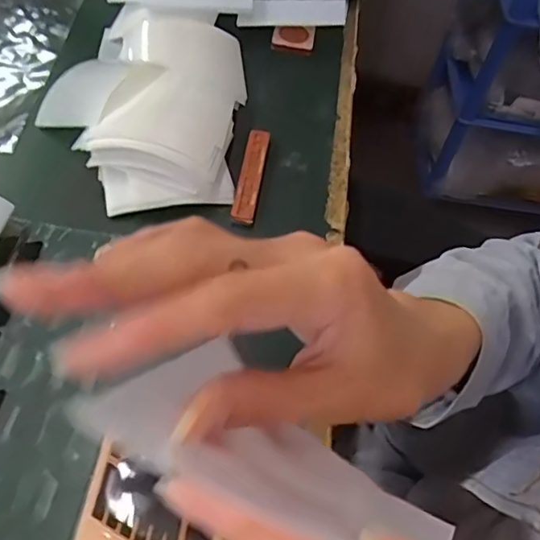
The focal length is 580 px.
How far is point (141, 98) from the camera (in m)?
0.335
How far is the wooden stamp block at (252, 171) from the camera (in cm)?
33.2
